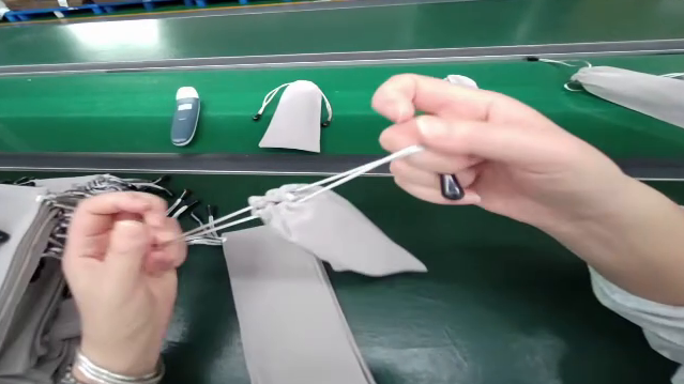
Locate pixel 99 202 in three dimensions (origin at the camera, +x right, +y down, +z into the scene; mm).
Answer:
(-155, 12, 204)

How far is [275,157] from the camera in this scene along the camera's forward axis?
17.94 inches

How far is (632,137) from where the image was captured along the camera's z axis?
57.5 cm

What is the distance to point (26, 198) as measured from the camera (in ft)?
0.725

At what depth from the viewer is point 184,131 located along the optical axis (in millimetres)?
460

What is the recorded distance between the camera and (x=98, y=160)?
1.428ft

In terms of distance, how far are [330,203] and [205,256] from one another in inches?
8.66

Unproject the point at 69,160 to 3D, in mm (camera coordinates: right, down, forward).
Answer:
(-393, -50, 431)

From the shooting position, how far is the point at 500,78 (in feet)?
2.045

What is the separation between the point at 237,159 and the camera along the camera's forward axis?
45.2cm

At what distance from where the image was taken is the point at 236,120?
0.505 metres

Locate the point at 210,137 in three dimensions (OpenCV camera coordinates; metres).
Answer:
(-0.195, -0.103, 0.478)

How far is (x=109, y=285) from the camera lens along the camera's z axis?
19.7 cm
